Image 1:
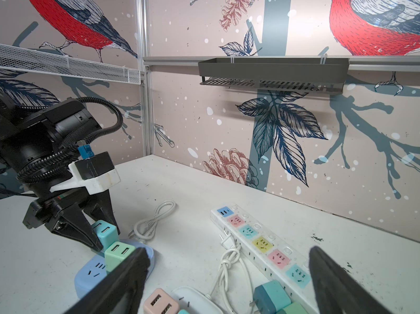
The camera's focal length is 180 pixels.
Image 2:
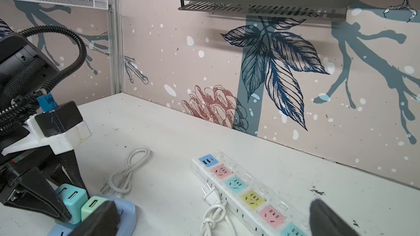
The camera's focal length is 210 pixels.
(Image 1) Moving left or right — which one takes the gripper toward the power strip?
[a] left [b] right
b
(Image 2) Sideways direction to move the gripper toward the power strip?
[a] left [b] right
b
